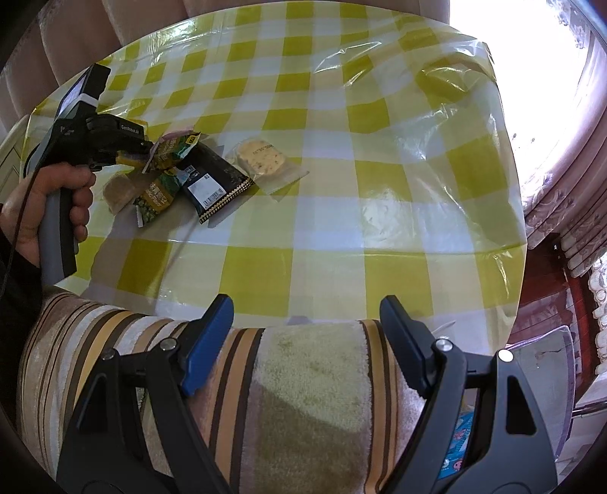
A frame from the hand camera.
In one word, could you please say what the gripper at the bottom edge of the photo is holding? Nothing
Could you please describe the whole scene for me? A table with a shiny yellow and white checked cover has a small group of packets on its left side, where a person is holding a grey and black handheld device. A striped, padded surface is in the foreground, and there are curtains by a bright window at the upper right.
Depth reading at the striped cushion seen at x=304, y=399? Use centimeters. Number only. 8.1
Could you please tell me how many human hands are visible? One hand
